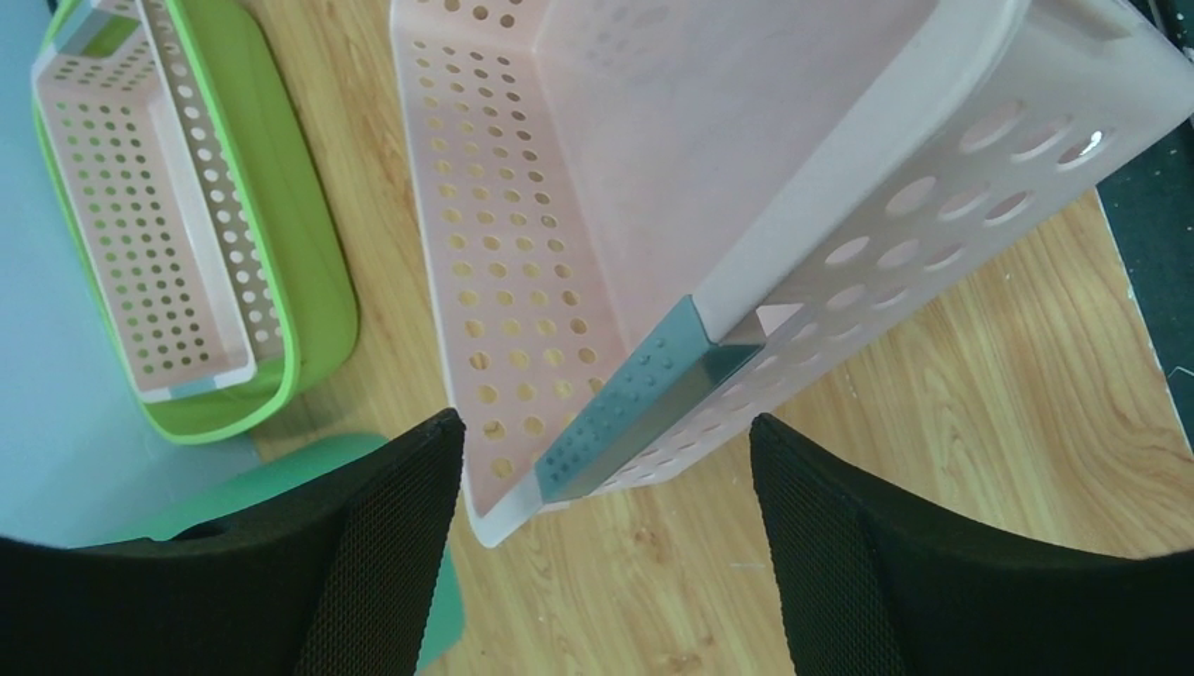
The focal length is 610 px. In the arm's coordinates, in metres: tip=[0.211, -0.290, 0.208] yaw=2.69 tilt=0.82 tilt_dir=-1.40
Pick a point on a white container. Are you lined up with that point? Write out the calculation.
White container: pixel (723, 175)
Going straight down, the gripper lands at: (604, 419)
Gap right in the image ≈ -0.010 m, ignoring height (the point only appears right of the landing spot because of the viewpoint)
Gap up in the image ≈ 0.061 m
Image right, in the arm's axes = (cos(yaw), sin(yaw)) = (cos(2.69), sin(2.69)) = (-0.900, 0.436)
Image up, in the arm's axes = (-sin(yaw), cos(yaw)) = (-0.436, -0.900)
Move = gap right × image right + gap up × image up = -0.010 × (-0.900, 0.436) + 0.061 × (-0.436, -0.900) = (-0.018, -0.059) m
Target = tip + move = (0.211, -0.290) + (-0.018, -0.059) = (0.193, -0.349) m
Distance to move = √((-0.018)² + (-0.059)²) = 0.062 m
Lined up (within 0.02 m)? 0.062 ≥ 0.02, so no
